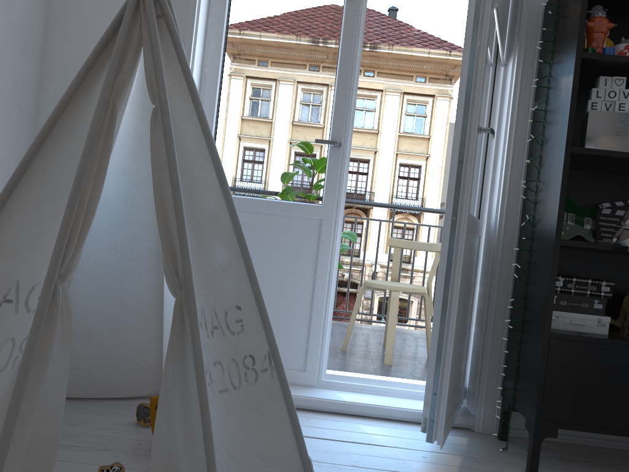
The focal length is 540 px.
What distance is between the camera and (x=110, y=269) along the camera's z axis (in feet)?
5.98

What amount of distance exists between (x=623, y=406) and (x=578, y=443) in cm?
45

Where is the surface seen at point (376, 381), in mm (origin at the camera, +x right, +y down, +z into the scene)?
(268, 605, 2340)

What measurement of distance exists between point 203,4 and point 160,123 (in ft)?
3.49

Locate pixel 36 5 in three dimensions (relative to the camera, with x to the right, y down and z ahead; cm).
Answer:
(-109, -92, 213)

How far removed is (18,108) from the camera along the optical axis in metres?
2.09

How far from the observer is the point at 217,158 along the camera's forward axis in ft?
4.96

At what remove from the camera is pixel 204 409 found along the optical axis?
1185mm

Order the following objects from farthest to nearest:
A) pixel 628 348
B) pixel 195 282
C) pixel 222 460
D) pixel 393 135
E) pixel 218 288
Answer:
pixel 393 135, pixel 628 348, pixel 218 288, pixel 195 282, pixel 222 460

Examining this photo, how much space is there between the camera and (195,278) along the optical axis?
1.37 m

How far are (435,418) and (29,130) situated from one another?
6.17 feet

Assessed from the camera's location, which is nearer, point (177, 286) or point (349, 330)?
point (177, 286)

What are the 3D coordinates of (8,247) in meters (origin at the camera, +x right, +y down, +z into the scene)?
(-0.74, 0.02, 1.33)

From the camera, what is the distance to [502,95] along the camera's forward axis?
87.7 inches

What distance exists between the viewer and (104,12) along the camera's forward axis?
2.20 meters

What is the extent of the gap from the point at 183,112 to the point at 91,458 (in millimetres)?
1003

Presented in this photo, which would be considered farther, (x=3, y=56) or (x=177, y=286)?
(x=3, y=56)

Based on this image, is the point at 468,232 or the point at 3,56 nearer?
the point at 468,232

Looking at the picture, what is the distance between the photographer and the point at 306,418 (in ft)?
6.78

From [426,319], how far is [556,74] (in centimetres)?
176

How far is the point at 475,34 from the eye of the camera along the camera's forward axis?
1.73 meters

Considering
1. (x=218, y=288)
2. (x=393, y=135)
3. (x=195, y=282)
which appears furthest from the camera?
(x=393, y=135)

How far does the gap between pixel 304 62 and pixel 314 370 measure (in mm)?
1306
